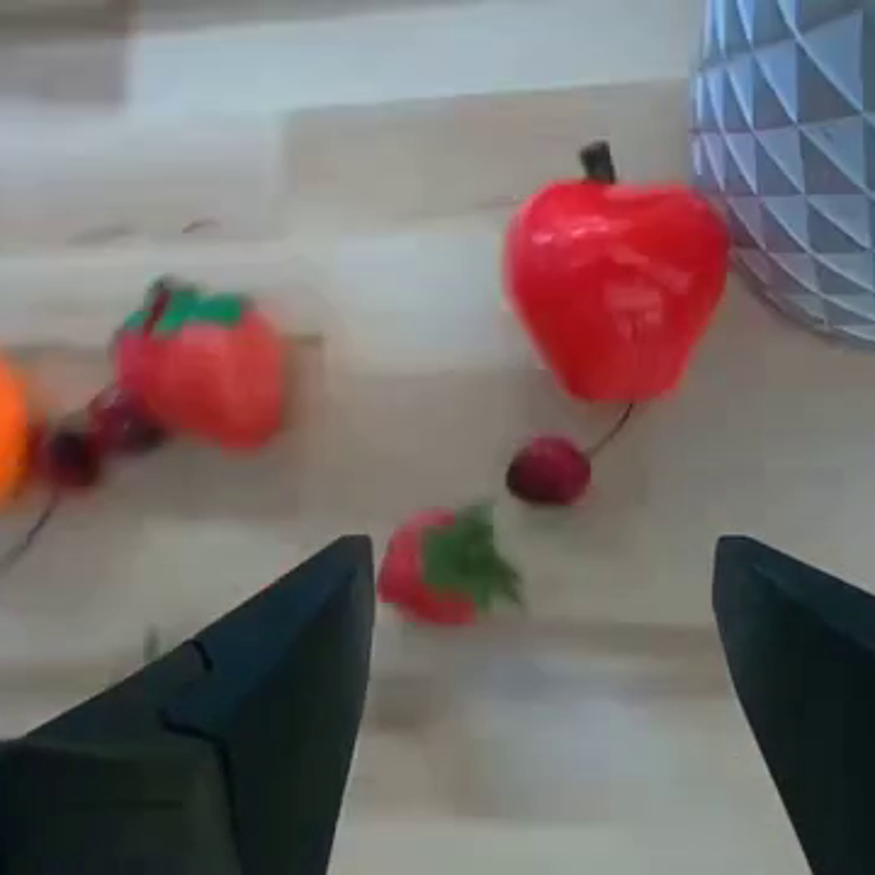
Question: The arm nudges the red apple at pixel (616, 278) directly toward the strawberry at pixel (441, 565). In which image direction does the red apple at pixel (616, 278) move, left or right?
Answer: left

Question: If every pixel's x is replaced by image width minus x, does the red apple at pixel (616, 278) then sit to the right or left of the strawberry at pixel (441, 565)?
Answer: left

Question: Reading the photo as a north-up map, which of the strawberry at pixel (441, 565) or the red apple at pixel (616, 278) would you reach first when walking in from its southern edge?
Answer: the strawberry

